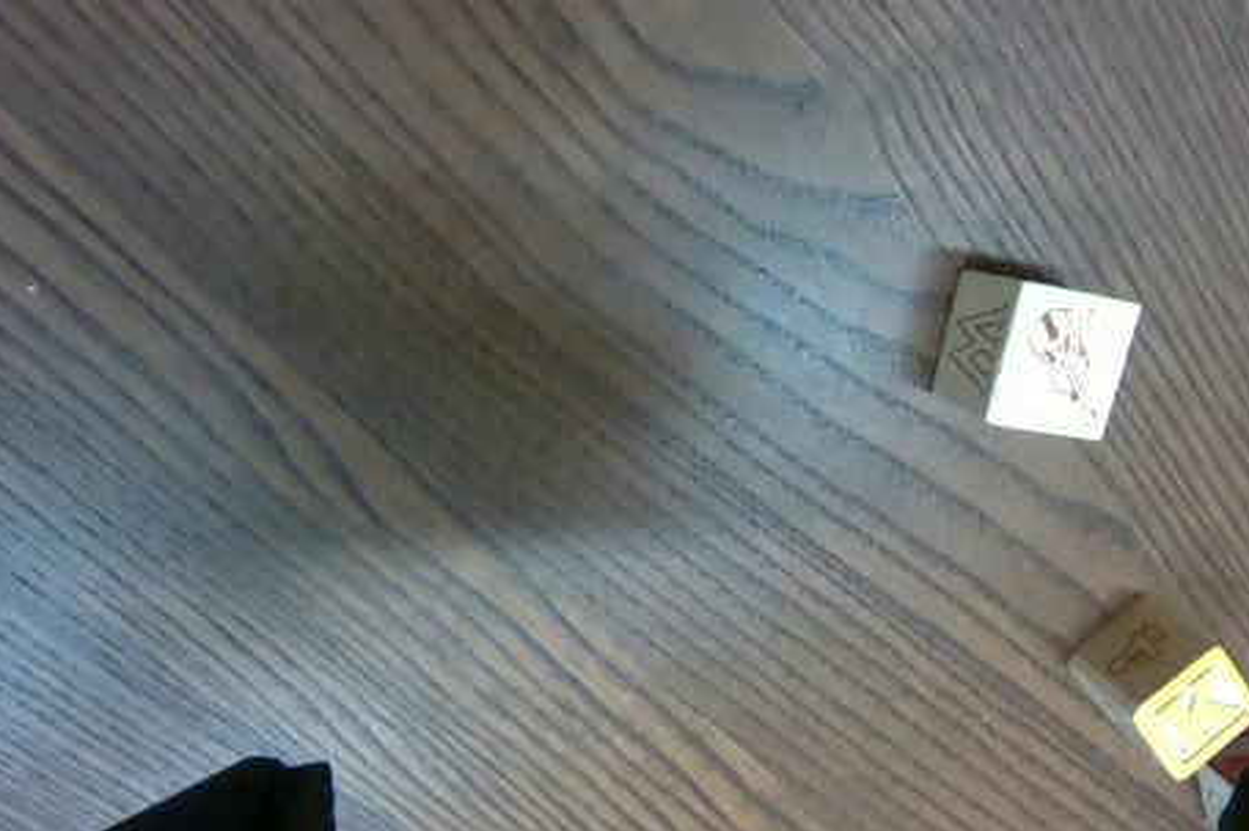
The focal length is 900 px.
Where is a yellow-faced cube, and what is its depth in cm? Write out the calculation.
Pixel: (1156, 672)
Edge pixels: (1122, 729), (1209, 641)
Size in pixels = sqrt((1209 - 1122)^2 + (729 - 641)^2) = 124 px
Real size ≈ 3.1 cm
Depth = focal length * real size / size in pixels = 900 * 3.1 / 124 = 22.5 cm
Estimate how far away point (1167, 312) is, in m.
0.23
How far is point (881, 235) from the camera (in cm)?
20.2
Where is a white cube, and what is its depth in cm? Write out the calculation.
Pixel: (1033, 356)
Edge pixels: (945, 339), (1120, 376)
Size in pixels = sqrt((1120 - 945)^2 + (376 - 339)^2) = 179 px
Real size ≈ 3.8 cm
Depth = focal length * real size / size in pixels = 900 * 3.8 / 179 = 19.1 cm
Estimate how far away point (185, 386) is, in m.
0.18
